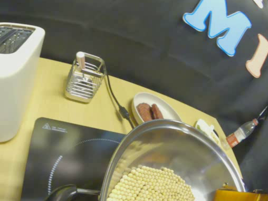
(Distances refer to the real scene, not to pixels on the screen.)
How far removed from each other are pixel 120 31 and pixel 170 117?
36.9 centimetres

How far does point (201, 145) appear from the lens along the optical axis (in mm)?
277

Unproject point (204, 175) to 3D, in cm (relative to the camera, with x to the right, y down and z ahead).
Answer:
(15.0, 14.8, 27.8)

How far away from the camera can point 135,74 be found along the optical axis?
2.149 ft

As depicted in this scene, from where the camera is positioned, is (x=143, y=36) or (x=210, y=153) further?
(x=143, y=36)

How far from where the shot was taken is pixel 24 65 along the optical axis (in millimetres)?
176

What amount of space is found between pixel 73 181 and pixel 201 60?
691 mm

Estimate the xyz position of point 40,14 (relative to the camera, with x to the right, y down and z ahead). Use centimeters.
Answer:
(-24.6, -31.9, 40.3)

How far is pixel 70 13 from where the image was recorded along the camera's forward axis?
1.429ft

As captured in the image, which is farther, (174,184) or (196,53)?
(196,53)

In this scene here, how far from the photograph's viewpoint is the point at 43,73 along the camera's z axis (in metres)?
0.43

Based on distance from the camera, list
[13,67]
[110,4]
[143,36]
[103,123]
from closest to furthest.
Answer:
[13,67] → [103,123] → [110,4] → [143,36]

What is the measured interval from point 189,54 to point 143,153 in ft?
1.82

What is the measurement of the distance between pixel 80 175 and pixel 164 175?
0.14m

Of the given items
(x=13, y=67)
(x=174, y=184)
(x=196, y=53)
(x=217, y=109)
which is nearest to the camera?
(x=13, y=67)

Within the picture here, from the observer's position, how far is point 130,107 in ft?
1.70

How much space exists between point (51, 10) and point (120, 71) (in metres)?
0.35

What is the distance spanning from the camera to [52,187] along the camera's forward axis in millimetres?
175

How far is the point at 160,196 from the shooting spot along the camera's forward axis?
0.22 metres

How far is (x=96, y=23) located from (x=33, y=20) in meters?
0.20

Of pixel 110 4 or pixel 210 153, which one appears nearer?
pixel 210 153

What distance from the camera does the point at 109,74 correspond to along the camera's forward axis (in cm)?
62.6

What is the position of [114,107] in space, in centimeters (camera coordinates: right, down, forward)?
(-5.6, 2.4, 47.4)
